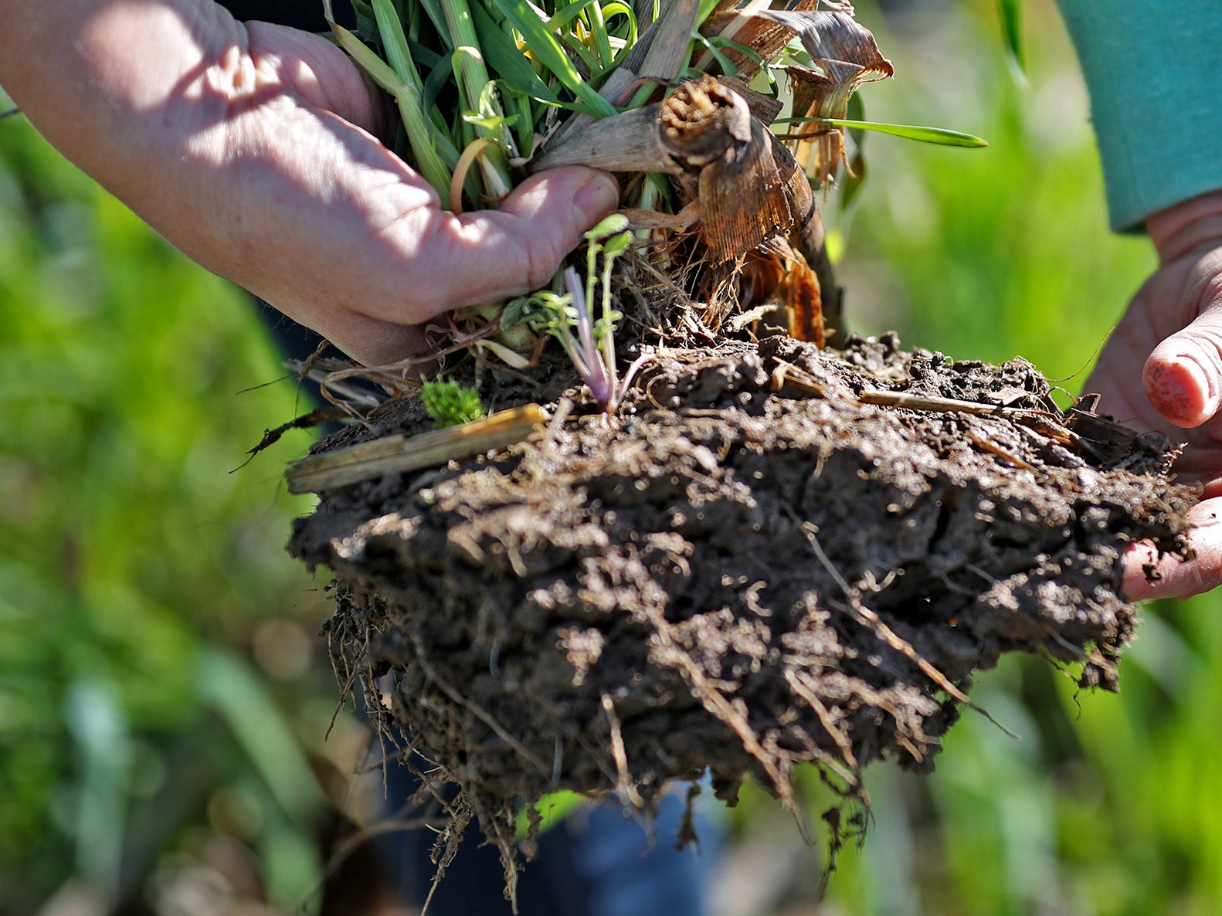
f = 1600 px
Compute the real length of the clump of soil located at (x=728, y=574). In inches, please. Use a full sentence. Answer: Based on the photo, the length of the clump of soil located at (x=728, y=574) is estimated at 8.0 in.
